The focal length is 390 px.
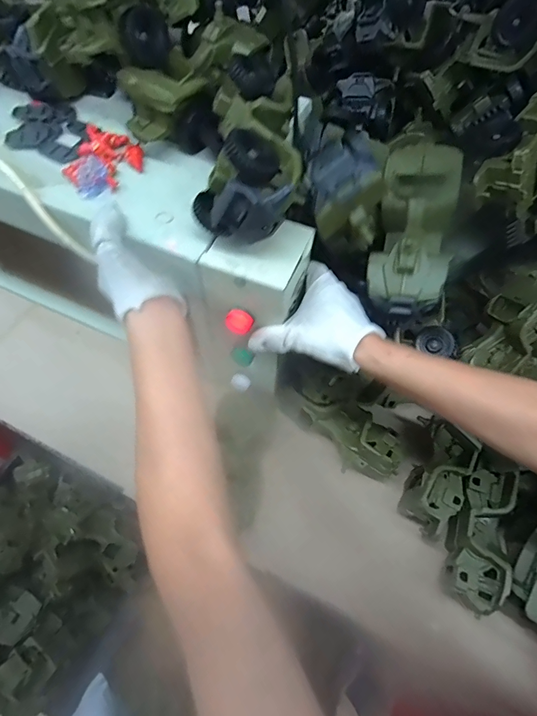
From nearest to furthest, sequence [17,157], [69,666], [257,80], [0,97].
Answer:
[257,80]
[17,157]
[0,97]
[69,666]

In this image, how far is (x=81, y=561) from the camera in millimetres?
739

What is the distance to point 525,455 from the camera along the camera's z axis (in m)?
0.31

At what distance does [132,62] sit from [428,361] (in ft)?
1.36

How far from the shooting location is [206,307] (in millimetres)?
438

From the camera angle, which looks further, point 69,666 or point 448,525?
point 69,666

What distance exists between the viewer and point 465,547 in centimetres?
47.7

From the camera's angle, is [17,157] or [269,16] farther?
[269,16]

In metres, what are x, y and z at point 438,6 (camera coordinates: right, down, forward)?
(0.207, -0.427, 0.474)

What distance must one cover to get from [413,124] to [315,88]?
0.530ft

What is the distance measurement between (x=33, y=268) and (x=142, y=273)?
1.455ft

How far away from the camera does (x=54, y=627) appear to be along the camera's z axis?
0.73m

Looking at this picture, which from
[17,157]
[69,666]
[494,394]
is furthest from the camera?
[69,666]

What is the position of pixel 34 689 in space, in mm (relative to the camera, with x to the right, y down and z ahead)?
(-386, 546, 644)

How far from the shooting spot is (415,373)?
35.0 centimetres

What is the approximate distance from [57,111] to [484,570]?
73.8 cm

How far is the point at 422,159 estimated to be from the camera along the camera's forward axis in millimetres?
416

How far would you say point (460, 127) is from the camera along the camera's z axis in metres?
0.49

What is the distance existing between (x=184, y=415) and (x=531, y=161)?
1.334 ft

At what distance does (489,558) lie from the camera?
461 millimetres

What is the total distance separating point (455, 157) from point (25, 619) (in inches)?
38.40

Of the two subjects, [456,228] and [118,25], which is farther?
[456,228]

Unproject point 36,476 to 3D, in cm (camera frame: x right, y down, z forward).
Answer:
(-47.7, 24.5, 80.3)
